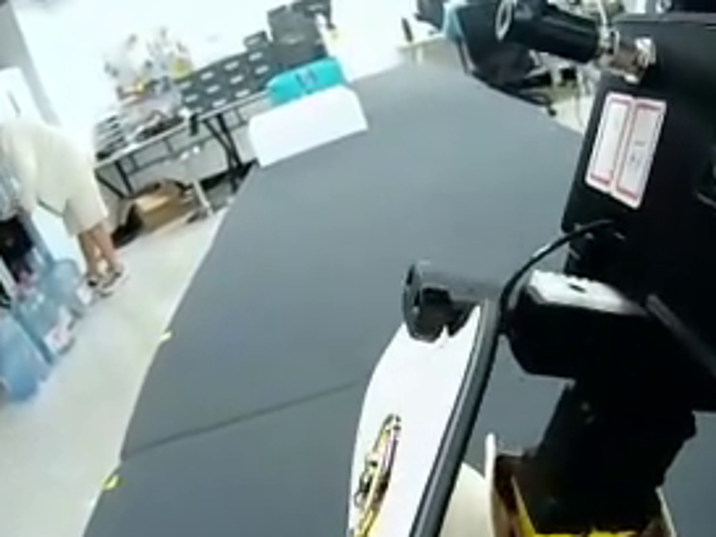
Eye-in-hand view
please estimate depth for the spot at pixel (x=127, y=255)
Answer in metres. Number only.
4.71
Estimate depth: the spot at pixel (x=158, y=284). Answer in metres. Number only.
3.64
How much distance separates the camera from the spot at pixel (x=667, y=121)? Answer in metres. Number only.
0.11
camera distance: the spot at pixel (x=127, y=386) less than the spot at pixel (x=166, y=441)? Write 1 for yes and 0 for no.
0
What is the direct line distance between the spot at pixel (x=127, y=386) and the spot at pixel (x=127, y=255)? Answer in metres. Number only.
2.57
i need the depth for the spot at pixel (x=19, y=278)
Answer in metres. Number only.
3.55
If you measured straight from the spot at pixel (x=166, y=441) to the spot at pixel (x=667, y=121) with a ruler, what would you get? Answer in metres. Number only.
0.52
